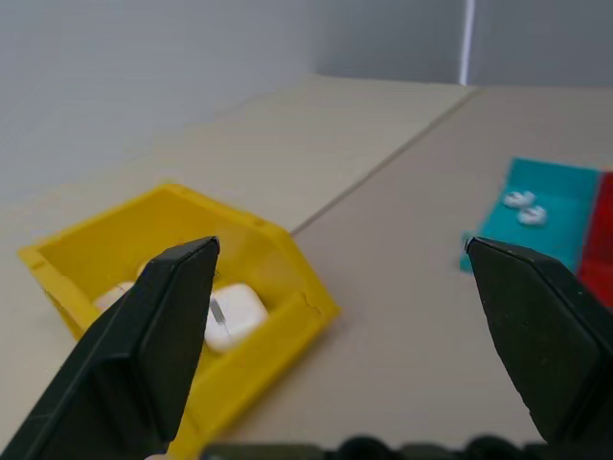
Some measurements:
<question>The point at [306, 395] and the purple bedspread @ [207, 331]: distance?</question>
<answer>There isn't a purple bedspread in this view.</answer>
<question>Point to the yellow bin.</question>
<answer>[288, 288]</answer>
